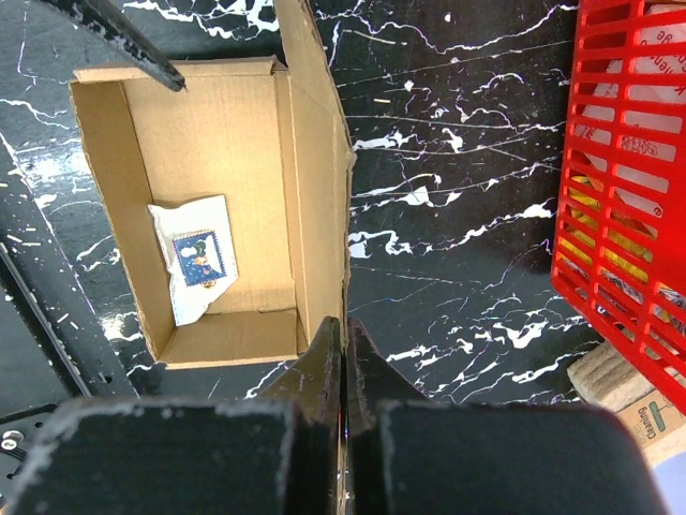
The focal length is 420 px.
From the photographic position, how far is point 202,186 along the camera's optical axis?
10.79 inches

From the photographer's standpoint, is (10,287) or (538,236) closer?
(10,287)

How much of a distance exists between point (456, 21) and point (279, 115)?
13.6 centimetres

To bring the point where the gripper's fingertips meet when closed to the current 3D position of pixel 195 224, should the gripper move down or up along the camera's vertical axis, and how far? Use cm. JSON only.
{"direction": "up", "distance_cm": 4.4}

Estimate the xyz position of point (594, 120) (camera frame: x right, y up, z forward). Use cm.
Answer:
(16.6, 9.5, 28.0)

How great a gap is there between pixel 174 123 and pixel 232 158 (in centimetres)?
3.9

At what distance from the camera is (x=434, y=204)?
0.329m

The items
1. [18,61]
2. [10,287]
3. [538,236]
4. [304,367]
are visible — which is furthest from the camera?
[538,236]

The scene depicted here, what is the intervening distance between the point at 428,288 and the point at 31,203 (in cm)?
29.9

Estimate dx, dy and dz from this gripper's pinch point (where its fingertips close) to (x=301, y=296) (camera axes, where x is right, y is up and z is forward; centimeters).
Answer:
(-3.0, -0.5, 14.2)

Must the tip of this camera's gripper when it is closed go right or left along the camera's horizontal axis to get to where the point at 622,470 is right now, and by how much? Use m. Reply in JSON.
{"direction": "right", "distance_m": 0.022}

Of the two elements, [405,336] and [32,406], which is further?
[405,336]

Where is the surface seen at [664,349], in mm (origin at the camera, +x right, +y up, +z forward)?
(194, -53, 254)

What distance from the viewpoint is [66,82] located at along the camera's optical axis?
24.5 cm

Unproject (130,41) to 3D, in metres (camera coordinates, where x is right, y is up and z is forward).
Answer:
(-0.055, 0.056, 0.106)

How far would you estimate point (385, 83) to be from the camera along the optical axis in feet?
0.934

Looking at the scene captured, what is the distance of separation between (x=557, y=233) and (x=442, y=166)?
0.384ft

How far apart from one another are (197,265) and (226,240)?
2.6 centimetres

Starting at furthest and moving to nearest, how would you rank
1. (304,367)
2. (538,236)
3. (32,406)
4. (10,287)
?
(538,236) > (10,287) > (304,367) > (32,406)

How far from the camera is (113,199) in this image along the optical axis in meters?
0.231

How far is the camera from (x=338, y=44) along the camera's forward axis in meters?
0.269

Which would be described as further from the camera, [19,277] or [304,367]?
[19,277]

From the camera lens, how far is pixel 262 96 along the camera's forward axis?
10.05 inches

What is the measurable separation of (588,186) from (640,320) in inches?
3.93

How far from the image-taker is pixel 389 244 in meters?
0.334

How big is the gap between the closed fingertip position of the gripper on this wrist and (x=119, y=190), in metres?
0.165

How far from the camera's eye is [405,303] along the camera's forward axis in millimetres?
360
